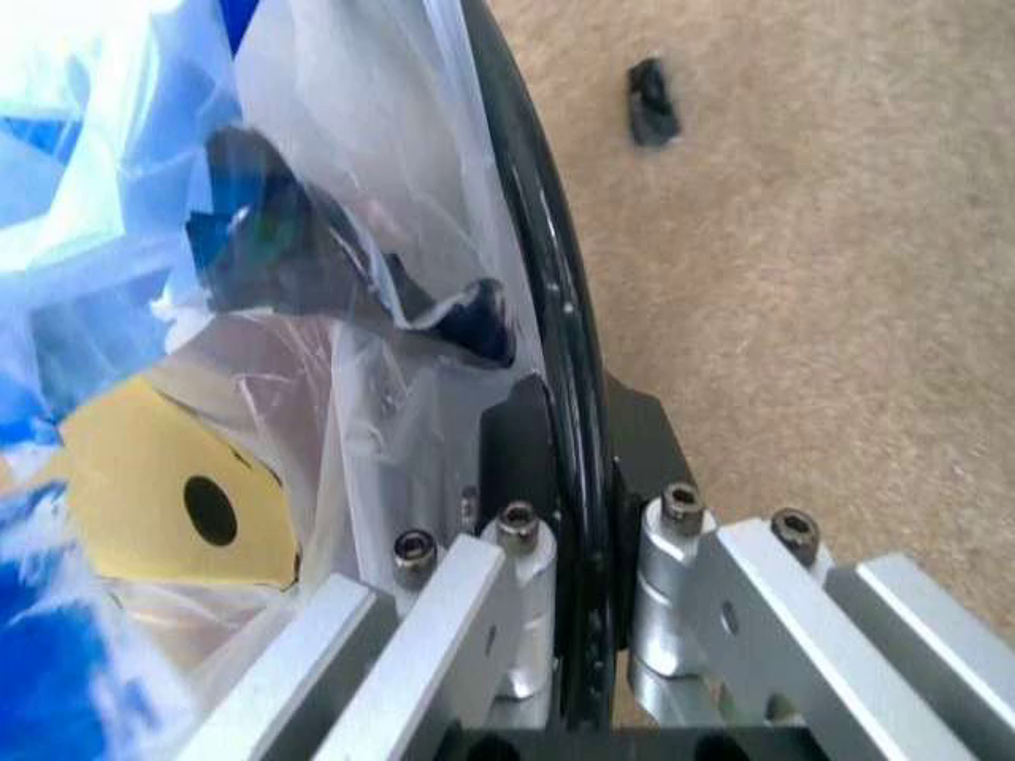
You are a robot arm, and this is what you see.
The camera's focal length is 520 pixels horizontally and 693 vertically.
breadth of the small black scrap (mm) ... 28
